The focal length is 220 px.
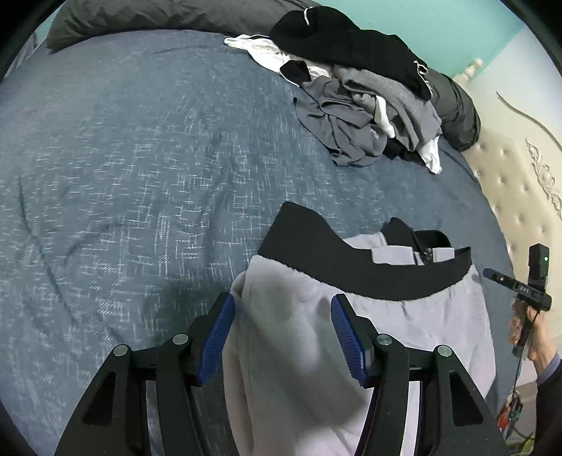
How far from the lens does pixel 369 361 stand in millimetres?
66

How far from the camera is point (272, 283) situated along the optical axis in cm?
13.8

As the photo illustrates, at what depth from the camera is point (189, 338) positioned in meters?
0.072

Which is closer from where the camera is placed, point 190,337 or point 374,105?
point 190,337

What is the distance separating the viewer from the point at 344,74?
11.51 inches

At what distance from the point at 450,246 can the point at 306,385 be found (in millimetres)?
289

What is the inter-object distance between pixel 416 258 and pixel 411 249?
0.014m

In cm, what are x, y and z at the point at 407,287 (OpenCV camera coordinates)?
(12.0, 4.2, 17.8)

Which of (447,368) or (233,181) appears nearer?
(447,368)

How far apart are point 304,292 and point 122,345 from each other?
0.108 meters

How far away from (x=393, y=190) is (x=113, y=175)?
13.97 inches

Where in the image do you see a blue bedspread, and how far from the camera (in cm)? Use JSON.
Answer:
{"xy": [140, 158], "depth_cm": 14.8}

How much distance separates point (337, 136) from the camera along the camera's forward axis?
28.0cm

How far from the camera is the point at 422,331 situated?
0.543 ft

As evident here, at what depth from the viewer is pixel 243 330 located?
0.125 metres

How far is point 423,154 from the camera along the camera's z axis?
0.409 m

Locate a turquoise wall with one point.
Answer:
[439,25]

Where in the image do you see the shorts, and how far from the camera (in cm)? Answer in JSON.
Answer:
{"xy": [404, 326], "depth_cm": 16.2}

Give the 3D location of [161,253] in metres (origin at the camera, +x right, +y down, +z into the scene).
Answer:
(-0.080, 0.008, 0.130)
